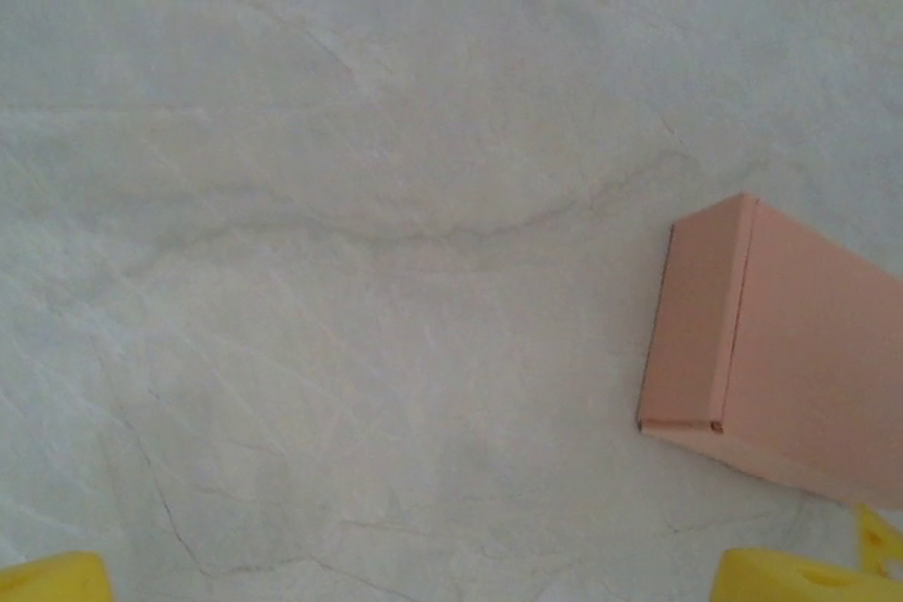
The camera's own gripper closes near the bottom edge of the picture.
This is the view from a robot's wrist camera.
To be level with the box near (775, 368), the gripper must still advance 146mm.
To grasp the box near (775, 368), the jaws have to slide right.
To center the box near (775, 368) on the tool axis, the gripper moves 150mm to the right and 38mm down.
